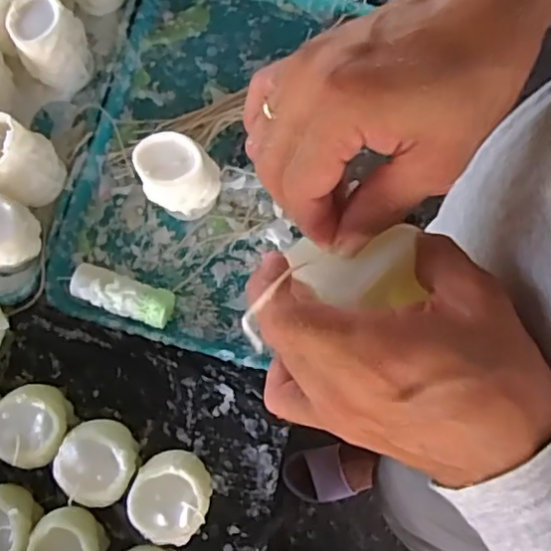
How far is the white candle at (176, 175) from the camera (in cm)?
63.2
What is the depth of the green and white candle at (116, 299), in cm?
64.1
